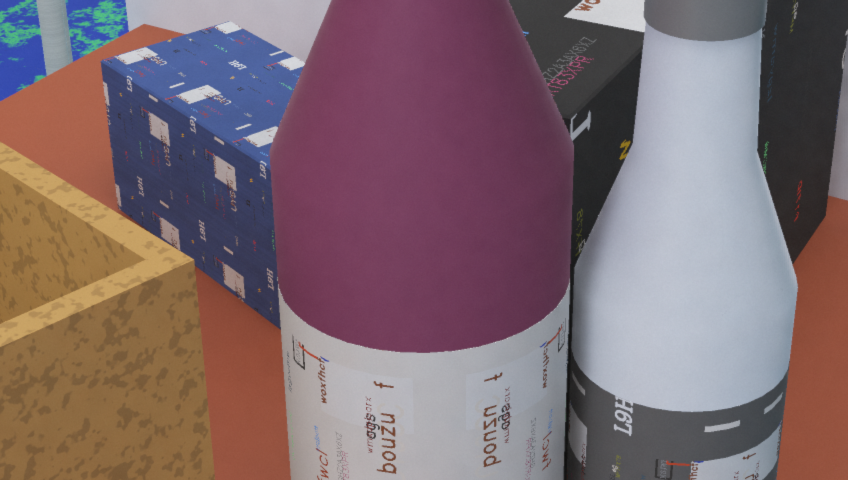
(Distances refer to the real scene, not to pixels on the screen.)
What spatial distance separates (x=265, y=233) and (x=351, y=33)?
28.9 cm

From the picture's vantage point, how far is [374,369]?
0.419 m

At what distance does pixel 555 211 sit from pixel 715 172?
4.6 centimetres

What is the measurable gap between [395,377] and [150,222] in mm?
363

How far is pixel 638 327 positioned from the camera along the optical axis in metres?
0.443

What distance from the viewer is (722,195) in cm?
43.3

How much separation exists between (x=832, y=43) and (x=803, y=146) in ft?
0.146

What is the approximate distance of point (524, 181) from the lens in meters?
0.403

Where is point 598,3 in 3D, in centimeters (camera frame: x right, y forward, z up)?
(5.4, 52.7, 7.3)

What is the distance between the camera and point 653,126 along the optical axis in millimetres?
432

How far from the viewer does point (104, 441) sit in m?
0.416

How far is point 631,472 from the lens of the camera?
466 millimetres

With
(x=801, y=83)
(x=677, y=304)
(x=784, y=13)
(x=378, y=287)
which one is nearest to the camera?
(x=378, y=287)

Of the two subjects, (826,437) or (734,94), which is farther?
(826,437)

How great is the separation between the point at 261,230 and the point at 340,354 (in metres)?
0.264

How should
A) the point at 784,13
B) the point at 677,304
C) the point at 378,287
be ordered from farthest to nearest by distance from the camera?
the point at 784,13
the point at 677,304
the point at 378,287

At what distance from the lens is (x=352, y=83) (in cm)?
39.7

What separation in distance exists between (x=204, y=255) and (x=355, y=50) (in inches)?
13.59

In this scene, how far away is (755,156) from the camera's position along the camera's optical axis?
17.30 inches

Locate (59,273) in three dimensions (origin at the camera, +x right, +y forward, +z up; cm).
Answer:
(-9.6, 45.3, -0.9)

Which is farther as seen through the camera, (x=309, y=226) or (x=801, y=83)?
(x=801, y=83)

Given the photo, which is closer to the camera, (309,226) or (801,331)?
(309,226)

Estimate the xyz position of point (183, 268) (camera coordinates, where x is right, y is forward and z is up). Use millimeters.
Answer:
(-58, 413, -7)
